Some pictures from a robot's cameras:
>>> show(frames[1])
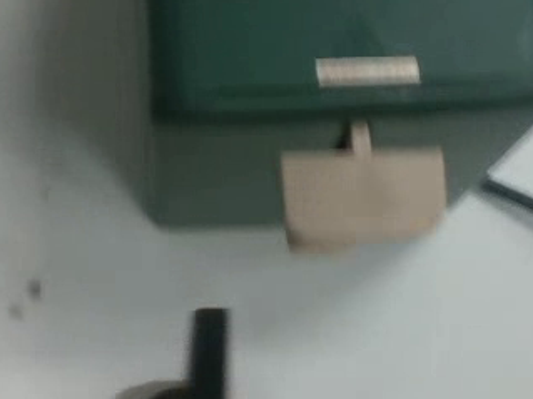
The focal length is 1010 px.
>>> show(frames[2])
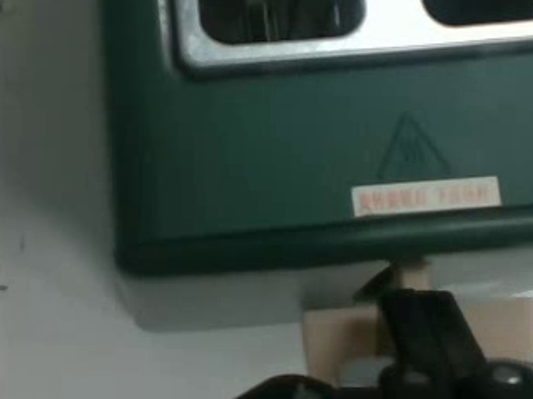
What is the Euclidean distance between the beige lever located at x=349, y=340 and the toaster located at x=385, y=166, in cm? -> 3.6 centimetres.
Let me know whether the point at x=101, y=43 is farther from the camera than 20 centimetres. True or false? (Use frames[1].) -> True.
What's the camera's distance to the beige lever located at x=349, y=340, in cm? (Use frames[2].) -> 20.9 centimetres.
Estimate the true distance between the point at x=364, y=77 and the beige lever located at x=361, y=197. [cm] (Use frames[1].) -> 3.5 centimetres.
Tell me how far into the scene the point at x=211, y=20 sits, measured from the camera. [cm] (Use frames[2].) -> 21.4 centimetres.
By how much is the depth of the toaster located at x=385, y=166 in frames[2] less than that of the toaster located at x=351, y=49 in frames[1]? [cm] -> 9.0 centimetres.
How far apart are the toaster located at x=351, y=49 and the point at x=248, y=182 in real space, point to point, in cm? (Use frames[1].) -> 7.9 centimetres.
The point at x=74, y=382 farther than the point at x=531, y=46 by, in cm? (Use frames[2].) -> 12.3 centimetres.
